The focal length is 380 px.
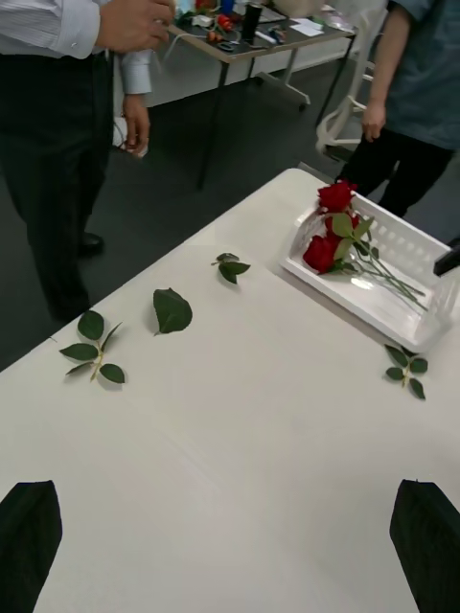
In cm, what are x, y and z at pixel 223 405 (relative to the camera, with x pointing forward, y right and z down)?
(61.5, -0.7, 16.2)

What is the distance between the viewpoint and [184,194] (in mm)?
2159

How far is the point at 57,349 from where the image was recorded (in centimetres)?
60.7

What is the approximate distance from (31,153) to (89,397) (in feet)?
2.123

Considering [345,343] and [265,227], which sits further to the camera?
[265,227]

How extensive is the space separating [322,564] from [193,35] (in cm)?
201.4

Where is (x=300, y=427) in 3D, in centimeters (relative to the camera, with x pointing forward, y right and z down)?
(62.4, 12.0, 20.1)

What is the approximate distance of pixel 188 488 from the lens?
0.526 metres

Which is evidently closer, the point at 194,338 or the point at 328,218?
the point at 194,338

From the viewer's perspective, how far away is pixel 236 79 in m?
3.231

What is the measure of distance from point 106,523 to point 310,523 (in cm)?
28.0

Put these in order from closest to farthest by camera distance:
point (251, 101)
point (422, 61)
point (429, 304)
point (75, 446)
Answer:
point (75, 446), point (429, 304), point (422, 61), point (251, 101)

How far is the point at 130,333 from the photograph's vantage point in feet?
2.153

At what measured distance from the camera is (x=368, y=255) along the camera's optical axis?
0.882 metres

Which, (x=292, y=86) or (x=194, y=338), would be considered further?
(x=292, y=86)

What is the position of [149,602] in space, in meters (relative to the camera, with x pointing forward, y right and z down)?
(0.438, -0.092, 0.351)

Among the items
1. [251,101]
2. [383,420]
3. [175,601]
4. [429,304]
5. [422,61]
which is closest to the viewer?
[175,601]

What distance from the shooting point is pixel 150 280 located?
741 millimetres

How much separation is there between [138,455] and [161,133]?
2423 millimetres

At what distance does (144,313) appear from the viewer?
27.11 inches

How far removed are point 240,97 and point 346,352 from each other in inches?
119.11

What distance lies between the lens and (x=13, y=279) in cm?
154.3

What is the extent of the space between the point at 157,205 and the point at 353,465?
1755 mm
